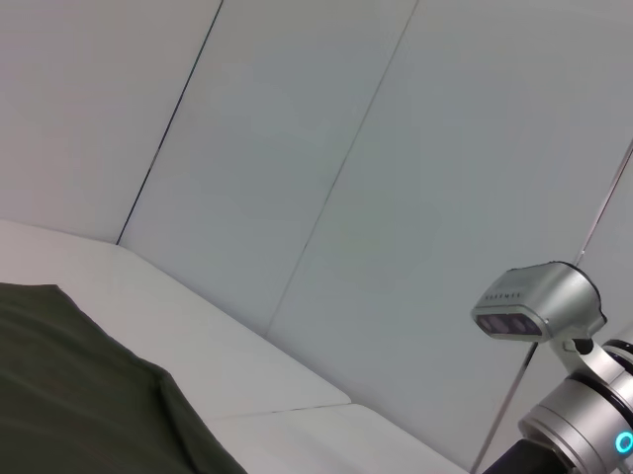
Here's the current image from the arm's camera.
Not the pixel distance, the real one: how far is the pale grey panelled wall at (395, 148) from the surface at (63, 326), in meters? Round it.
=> about 0.54 m
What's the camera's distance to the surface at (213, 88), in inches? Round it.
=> about 43 in
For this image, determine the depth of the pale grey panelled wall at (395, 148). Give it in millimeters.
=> about 922 mm
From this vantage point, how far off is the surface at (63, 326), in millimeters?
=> about 625 mm
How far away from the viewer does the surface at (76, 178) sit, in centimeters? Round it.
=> about 101 cm
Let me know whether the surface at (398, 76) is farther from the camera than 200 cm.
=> nope
